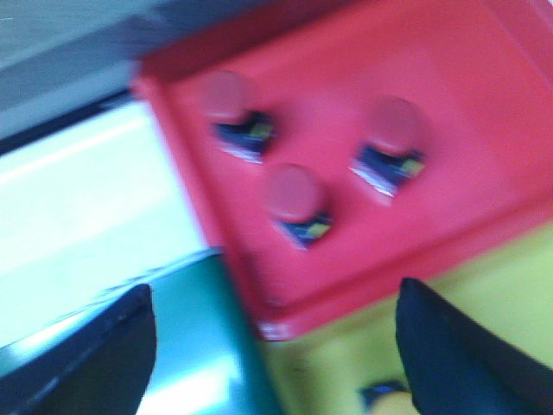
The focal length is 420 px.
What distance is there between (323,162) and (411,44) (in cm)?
13.4

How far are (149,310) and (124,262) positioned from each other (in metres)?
0.249

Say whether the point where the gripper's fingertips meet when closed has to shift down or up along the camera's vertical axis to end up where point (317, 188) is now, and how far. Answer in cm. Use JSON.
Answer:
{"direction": "up", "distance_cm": 3.7}

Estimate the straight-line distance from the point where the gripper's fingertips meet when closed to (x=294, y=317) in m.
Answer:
0.174

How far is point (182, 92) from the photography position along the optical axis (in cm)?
37.7

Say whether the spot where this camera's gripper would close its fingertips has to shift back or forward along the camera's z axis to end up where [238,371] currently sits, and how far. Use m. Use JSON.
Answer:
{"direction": "forward", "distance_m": 0.123}

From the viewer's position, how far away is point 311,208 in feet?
0.847

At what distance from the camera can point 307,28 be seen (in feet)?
1.249

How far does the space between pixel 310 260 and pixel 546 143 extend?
20.6 cm

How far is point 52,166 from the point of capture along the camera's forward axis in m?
0.372

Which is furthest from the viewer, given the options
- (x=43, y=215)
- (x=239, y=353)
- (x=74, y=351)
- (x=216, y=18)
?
(x=43, y=215)

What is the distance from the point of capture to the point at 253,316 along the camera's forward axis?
0.285 m

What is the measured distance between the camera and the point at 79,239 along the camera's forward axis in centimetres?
34.8

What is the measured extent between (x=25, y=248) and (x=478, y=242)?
0.345m

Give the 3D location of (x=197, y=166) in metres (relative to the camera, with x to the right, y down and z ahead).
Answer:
(-0.060, -0.025, 0.334)

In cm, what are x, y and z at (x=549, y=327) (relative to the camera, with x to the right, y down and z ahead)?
(19.0, 8.9, 29.4)

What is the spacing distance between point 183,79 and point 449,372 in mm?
342

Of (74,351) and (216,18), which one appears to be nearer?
(74,351)

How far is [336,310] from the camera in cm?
28.1

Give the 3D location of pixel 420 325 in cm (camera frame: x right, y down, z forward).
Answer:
(3.4, 3.0, 9.9)

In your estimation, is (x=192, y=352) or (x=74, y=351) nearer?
(x=74, y=351)

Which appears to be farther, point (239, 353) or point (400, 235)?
point (400, 235)

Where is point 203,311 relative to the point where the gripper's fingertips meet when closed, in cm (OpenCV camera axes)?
(-4.4, 3.5, 13.4)

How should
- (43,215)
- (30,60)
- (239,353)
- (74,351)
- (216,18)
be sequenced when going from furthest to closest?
(43,215) > (216,18) > (30,60) > (239,353) > (74,351)

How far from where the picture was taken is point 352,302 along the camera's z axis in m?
0.282

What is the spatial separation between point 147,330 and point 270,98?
29.3cm

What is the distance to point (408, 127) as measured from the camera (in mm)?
269
